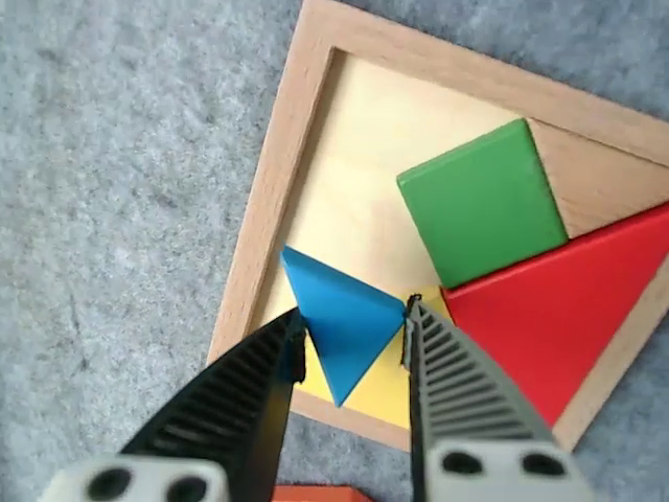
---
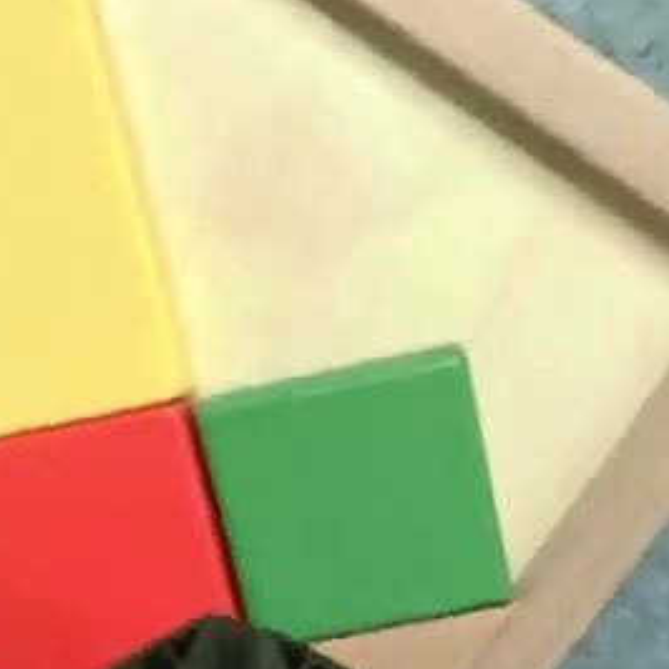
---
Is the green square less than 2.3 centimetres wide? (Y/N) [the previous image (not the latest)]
N.
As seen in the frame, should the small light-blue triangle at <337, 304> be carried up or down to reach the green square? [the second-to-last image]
Up.
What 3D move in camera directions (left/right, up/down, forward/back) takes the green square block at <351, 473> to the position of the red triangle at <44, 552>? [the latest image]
Left by 4.1 centimetres, down by 1.1 centimetres, forward by 0.5 centimetres.
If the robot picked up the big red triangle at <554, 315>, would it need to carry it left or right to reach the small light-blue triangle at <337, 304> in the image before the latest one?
Left.
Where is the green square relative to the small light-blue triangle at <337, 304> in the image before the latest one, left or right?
Right.
